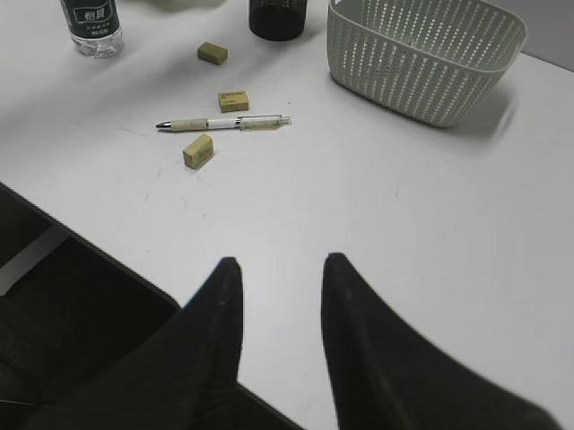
1. Tell me how wide the tan eraser at (198, 152) is. I need it in m.
0.034
2. From this vantage point, how far off is the pen? I need it in m.
0.487
